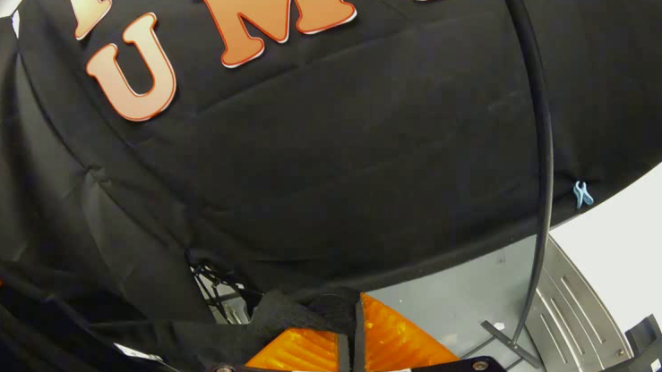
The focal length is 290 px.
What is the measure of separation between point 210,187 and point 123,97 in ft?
1.482

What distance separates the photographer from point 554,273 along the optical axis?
0.476m

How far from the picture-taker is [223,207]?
3.010ft

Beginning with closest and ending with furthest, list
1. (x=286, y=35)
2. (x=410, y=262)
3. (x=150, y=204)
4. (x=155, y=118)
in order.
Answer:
(x=286, y=35) < (x=155, y=118) < (x=150, y=204) < (x=410, y=262)

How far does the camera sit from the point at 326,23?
0.622 meters

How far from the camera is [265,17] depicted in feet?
1.980

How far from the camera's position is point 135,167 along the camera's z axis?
31.56 inches

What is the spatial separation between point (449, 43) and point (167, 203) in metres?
1.076

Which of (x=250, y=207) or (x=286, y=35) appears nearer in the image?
(x=286, y=35)

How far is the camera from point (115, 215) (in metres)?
0.747

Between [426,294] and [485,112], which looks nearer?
[485,112]

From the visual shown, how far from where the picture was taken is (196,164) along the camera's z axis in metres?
0.825

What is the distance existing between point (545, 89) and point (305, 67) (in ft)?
1.960

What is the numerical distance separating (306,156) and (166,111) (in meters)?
0.460

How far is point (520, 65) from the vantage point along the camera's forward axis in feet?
2.219

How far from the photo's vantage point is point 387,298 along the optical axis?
1.167 meters

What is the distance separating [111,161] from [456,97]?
45.02 inches

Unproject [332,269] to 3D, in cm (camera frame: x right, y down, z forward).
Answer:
(0.5, 37.9, 109.3)

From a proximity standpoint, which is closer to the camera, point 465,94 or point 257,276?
point 465,94

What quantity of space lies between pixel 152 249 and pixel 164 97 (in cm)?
59.4

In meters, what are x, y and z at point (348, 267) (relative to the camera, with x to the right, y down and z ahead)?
(0.064, 0.370, 1.090)

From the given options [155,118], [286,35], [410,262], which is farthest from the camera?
[410,262]

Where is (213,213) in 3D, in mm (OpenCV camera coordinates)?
(-405, 113, 927)
